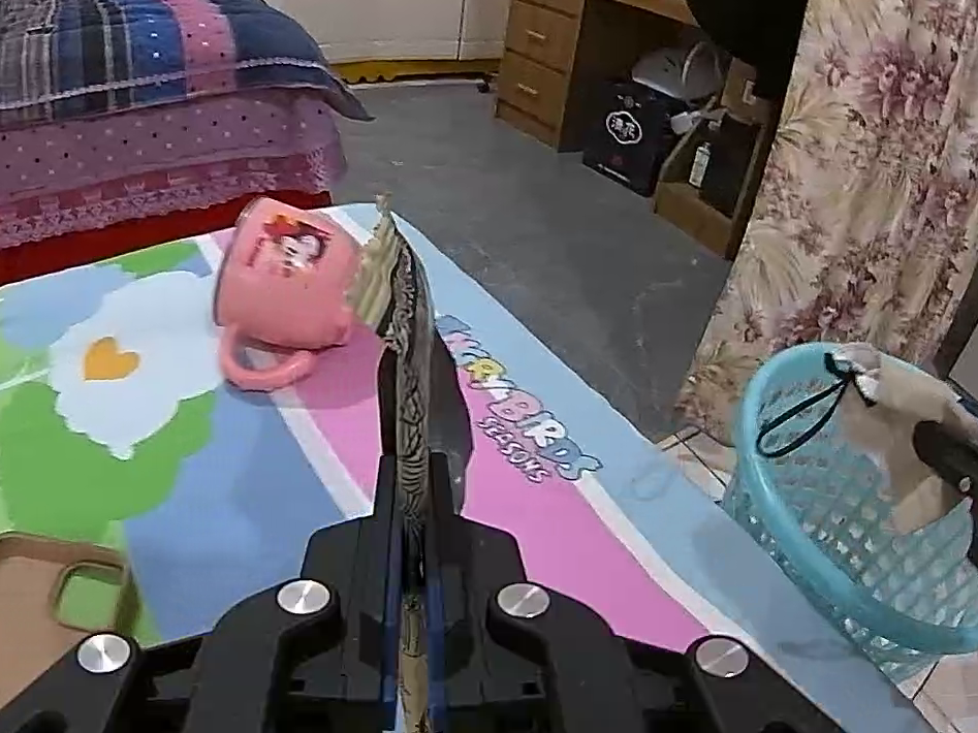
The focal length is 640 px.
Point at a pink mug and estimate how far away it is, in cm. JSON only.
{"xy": [288, 303], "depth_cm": 32.4}
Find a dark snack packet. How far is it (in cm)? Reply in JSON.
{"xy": [412, 344], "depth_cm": 11.2}
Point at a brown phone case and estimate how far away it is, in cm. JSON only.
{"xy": [20, 633], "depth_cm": 20.0}
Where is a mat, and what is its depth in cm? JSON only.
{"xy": [164, 385], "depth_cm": 32.7}
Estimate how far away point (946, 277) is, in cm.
92.7
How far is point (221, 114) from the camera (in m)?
0.969
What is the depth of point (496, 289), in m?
1.348
